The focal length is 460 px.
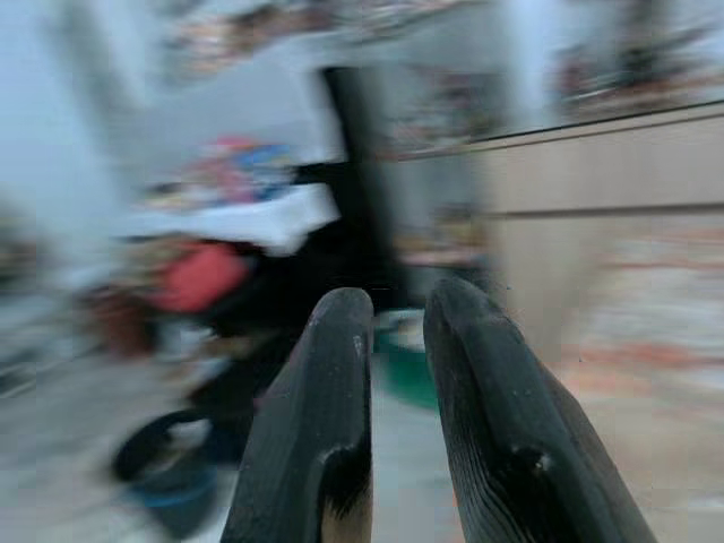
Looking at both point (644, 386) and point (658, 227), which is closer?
point (644, 386)

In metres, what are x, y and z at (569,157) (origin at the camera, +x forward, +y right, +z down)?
(0.921, 0.400, -0.231)

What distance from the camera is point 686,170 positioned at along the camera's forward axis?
83.5 centimetres

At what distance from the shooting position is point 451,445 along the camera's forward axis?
77 mm

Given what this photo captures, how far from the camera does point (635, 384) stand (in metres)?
0.45

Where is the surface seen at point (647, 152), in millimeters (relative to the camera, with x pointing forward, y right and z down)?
(851, 513, -224)

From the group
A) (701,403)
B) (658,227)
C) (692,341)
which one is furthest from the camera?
(658,227)

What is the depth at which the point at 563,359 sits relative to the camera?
0.51m

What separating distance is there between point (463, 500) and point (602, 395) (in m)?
0.44

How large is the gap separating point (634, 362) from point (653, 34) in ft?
2.88

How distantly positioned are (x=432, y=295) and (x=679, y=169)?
94.8 cm

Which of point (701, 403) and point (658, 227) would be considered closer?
point (701, 403)

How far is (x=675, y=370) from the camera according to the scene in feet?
1.51

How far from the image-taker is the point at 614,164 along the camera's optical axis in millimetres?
884

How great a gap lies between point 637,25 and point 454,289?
123.4 cm

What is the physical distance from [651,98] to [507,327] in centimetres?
111.6

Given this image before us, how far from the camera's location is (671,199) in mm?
861

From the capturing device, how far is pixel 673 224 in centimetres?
87.4

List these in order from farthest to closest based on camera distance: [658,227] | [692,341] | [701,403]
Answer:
[658,227], [692,341], [701,403]

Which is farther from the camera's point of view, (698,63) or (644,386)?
(698,63)

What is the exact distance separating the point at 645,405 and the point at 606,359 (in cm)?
7.8

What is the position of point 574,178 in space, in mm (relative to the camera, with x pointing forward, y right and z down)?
(933, 414, -192)

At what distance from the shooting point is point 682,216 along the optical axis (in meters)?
0.86
